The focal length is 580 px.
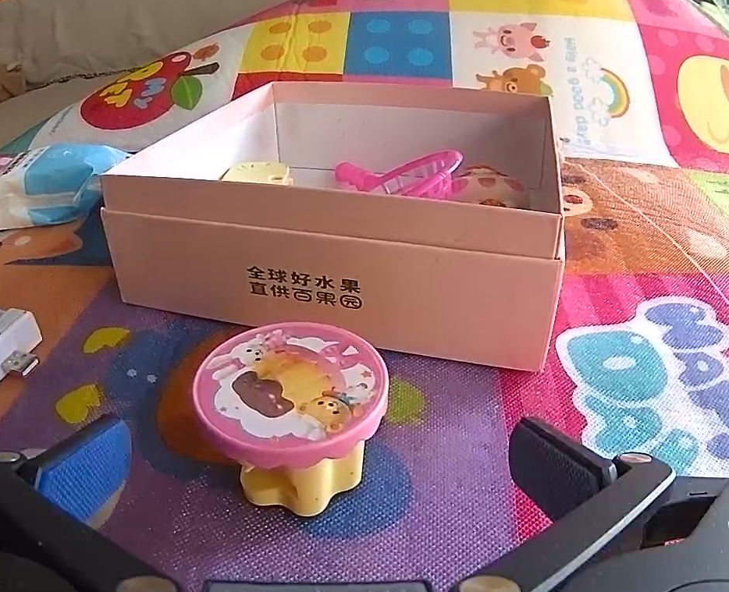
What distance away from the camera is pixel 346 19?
54.0 cm

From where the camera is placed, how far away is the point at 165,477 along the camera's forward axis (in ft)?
0.60

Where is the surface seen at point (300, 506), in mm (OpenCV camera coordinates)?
(-18, 63, 164)

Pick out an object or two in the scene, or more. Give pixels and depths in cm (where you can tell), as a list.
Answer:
- pink toy basket (408, 172)
- pink box (333, 278): 23.0 cm
- pink-topped toy table (292, 398): 15.6 cm

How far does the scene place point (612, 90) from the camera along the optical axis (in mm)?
491

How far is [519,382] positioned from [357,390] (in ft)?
0.30

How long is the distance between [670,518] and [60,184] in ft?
1.24

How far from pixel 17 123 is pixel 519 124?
1013mm

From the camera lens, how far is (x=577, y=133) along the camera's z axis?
0.48 m

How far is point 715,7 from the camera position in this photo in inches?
45.98

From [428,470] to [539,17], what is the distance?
50.3 cm

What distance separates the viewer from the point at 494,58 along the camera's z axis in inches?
19.97

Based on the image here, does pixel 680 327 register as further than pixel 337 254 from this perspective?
Yes

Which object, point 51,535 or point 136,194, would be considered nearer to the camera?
point 51,535

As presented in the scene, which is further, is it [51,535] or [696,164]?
[696,164]

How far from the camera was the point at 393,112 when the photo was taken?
381mm

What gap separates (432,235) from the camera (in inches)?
8.23

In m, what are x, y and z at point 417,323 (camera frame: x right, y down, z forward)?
(0.021, 0.011, 0.228)
